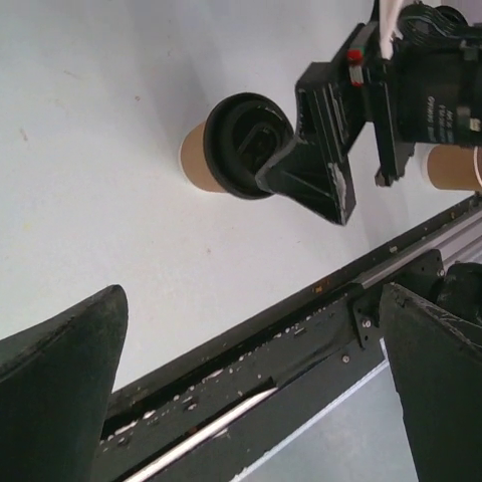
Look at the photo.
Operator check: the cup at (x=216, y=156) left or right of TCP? left
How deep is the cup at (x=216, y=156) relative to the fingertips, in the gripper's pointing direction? approximately 190 mm
